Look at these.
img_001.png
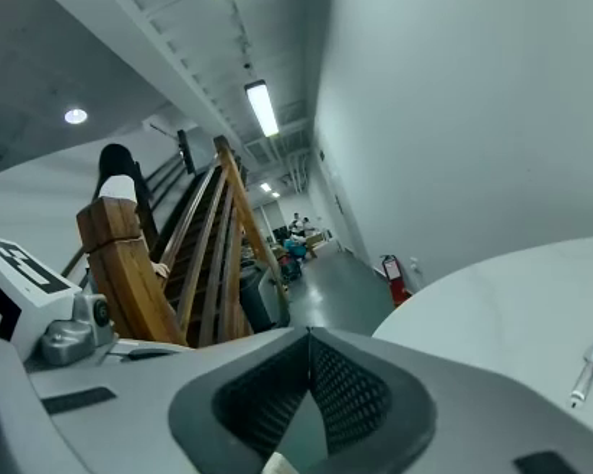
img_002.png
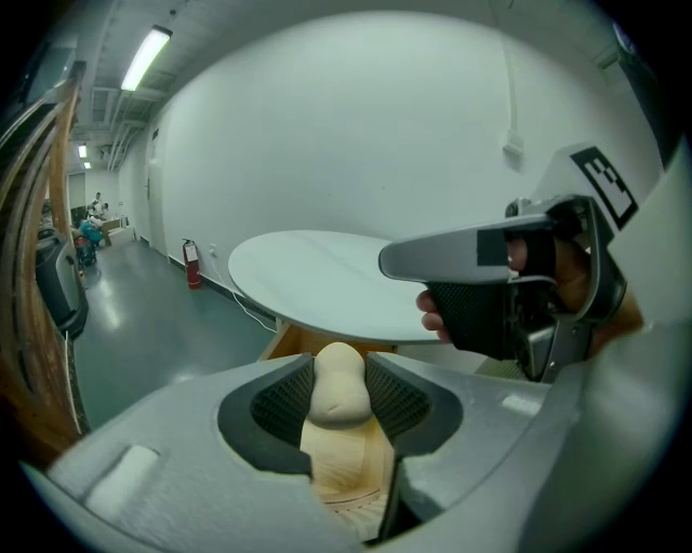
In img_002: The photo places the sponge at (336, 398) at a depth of 0.3 ft.
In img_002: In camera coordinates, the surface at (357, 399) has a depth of 0.3 ft.
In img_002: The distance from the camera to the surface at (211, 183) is 3.0 ft.
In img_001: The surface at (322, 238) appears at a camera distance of 15.5 ft.
